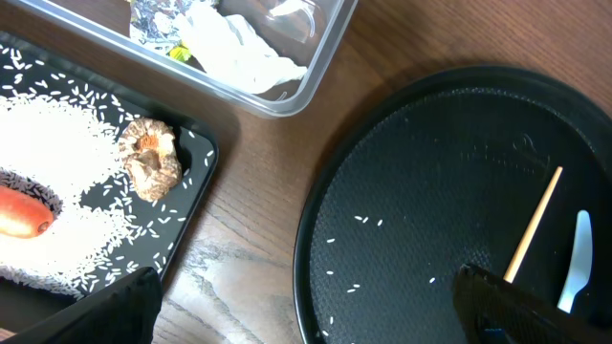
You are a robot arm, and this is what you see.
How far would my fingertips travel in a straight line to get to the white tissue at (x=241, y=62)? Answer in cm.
20.0cm.
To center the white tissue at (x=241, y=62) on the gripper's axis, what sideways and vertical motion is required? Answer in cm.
5.3cm left / 4.2cm up.
